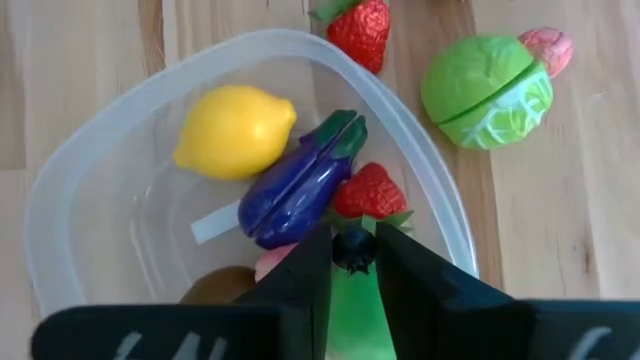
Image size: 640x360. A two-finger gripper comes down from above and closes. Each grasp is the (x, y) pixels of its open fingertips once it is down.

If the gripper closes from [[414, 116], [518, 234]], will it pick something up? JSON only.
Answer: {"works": false, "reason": "slips"}

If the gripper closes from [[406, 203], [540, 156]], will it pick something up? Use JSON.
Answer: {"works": false, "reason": "slips"}

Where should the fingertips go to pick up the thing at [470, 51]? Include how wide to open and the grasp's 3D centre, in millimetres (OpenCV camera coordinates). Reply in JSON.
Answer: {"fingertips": [[418, 47], [523, 160]], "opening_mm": 74, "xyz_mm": [70, -38, 157]}

